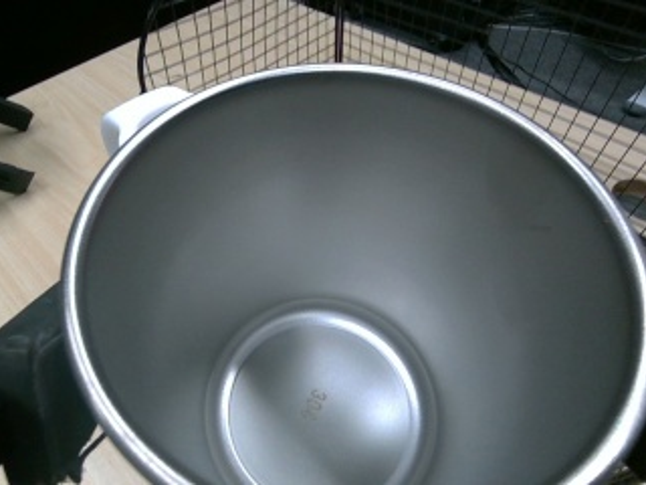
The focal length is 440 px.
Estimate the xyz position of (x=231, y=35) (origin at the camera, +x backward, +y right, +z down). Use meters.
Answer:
(-0.533, -0.114, -0.255)

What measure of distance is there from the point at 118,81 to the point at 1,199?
0.182 metres

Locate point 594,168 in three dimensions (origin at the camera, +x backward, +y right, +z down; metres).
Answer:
(-0.379, 0.225, -0.061)

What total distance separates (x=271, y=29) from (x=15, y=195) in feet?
1.174

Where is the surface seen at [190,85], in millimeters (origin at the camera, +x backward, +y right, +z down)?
(-459, -142, -167)

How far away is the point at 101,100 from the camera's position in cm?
43.7

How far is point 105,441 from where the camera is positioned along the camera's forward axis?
0.235 m

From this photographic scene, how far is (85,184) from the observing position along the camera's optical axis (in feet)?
1.183

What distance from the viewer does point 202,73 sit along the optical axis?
0.472 meters

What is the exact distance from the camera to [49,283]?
0.978 feet

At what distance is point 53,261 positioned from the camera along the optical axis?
31.1 cm

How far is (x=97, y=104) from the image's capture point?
434mm

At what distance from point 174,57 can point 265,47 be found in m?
0.114

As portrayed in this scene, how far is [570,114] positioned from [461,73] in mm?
111

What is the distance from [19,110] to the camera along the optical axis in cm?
39.1

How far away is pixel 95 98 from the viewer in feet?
1.445

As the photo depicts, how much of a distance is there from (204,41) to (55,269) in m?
0.345
